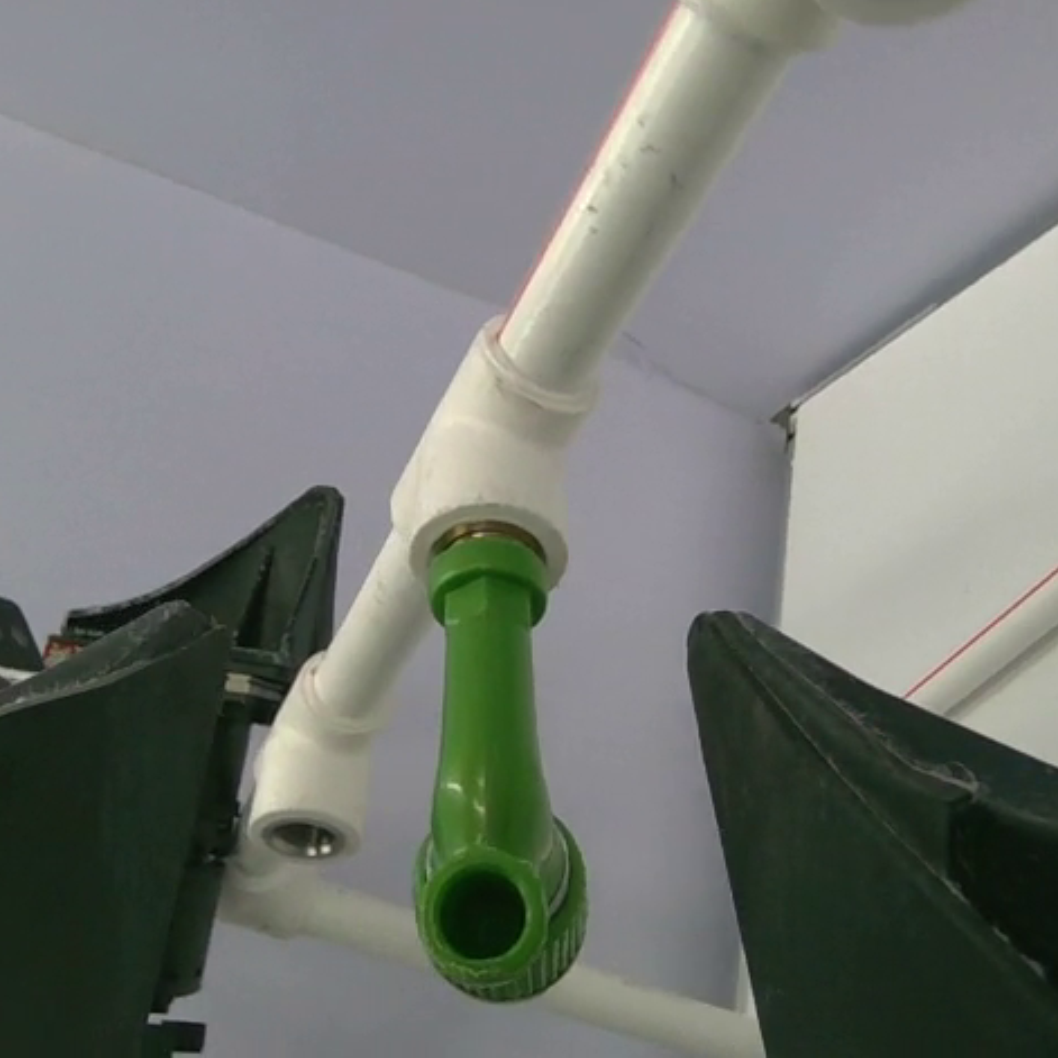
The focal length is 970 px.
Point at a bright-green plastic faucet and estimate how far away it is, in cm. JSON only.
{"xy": [502, 861], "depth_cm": 16.3}
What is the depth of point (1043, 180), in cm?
61.5
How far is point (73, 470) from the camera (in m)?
0.689
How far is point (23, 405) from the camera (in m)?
0.694
